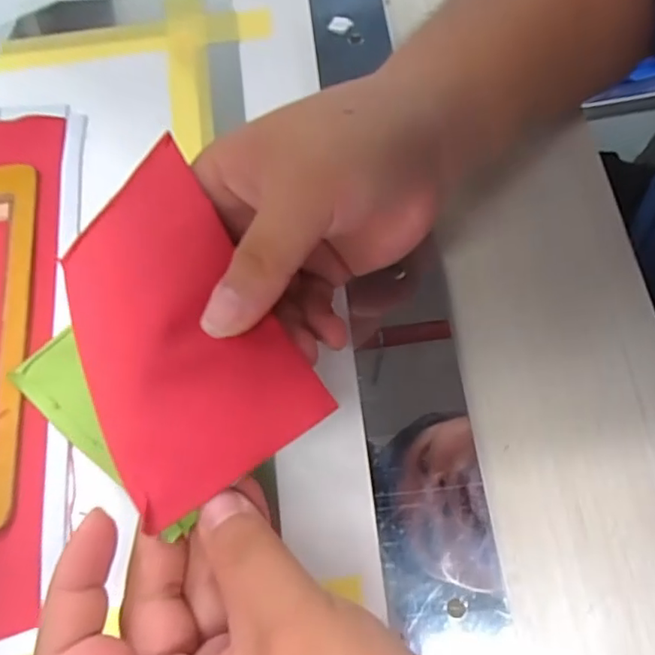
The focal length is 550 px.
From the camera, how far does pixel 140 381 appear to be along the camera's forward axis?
207 millimetres

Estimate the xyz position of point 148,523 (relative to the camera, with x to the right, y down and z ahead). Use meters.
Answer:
(-0.061, 0.067, 0.190)

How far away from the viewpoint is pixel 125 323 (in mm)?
216

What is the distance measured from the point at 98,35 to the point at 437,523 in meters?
0.348

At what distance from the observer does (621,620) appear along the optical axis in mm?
242

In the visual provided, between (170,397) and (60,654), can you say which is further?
(170,397)

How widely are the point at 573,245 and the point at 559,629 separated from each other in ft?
0.657

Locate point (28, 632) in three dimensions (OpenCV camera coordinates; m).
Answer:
(-0.127, 0.129, 0.235)

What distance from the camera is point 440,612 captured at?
236 millimetres

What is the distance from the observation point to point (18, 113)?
0.332 metres

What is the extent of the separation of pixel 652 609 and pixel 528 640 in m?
0.058

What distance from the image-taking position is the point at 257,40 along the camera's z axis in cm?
34.3

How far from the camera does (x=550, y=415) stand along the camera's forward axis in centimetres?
27.6

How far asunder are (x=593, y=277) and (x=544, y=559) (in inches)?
6.19

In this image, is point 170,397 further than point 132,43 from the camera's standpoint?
No

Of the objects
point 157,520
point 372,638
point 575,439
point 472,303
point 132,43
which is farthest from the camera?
point 132,43

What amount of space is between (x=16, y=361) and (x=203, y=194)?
0.135 m

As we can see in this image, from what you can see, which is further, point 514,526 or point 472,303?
point 472,303

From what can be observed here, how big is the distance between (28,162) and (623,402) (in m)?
0.348

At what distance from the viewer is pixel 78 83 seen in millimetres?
336

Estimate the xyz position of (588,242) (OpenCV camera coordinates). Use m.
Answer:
(0.152, -0.050, 0.323)

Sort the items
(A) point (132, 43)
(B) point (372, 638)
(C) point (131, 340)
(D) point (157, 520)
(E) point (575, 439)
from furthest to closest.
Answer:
(A) point (132, 43), (E) point (575, 439), (C) point (131, 340), (D) point (157, 520), (B) point (372, 638)

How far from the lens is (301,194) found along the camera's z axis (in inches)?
7.89
